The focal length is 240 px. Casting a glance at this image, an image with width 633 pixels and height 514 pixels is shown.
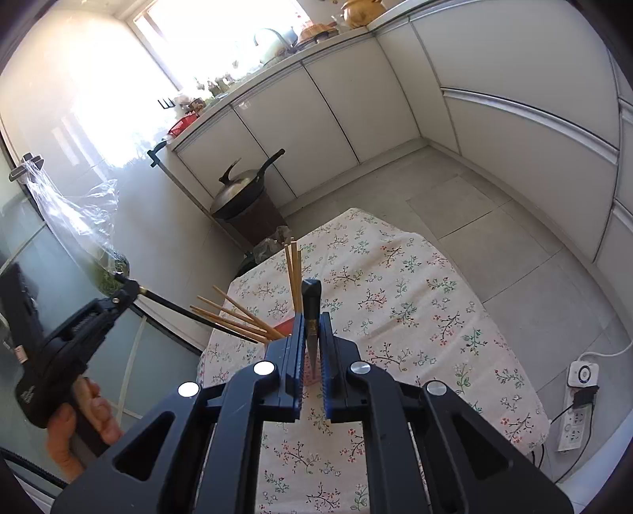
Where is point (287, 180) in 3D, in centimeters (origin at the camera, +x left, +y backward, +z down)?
(13.7, -128.7, -44.3)

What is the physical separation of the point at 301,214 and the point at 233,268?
49.2cm

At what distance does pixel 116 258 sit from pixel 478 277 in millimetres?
901

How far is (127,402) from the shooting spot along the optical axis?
0.342 metres

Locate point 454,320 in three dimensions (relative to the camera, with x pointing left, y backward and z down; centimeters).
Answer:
(-21.9, -32.3, 9.1)

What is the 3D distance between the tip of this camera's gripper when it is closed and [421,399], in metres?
0.072

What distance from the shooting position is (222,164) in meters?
1.165

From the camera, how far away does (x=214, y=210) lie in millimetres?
1024

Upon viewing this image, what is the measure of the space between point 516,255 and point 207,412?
0.825m

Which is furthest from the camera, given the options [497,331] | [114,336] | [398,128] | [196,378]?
[398,128]

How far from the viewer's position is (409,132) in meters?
1.143

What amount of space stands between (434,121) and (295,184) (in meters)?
0.814

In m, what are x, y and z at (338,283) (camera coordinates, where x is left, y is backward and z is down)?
(-0.055, -0.503, 0.046)

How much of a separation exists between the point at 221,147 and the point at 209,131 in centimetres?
11.6

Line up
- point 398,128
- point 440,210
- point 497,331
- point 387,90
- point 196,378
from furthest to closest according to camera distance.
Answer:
point 398,128, point 387,90, point 440,210, point 196,378, point 497,331

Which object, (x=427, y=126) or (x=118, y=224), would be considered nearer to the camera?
(x=118, y=224)

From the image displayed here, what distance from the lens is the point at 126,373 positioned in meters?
0.380

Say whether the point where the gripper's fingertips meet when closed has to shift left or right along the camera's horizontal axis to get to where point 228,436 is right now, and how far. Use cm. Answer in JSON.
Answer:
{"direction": "left", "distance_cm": 2.3}

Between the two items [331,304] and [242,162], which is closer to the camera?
[331,304]

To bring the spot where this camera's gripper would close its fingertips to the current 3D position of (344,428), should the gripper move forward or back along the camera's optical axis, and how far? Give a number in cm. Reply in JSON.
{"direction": "forward", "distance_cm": 17.1}

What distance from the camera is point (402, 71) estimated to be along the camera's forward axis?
33.11 inches

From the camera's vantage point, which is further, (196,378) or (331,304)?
(196,378)

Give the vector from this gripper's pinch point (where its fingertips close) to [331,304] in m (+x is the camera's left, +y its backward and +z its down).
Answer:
(-0.038, -0.353, 0.050)

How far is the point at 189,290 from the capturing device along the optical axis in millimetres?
853

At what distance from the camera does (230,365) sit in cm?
50.6

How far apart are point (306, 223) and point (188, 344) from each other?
34.77 inches

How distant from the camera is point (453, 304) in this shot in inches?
13.41
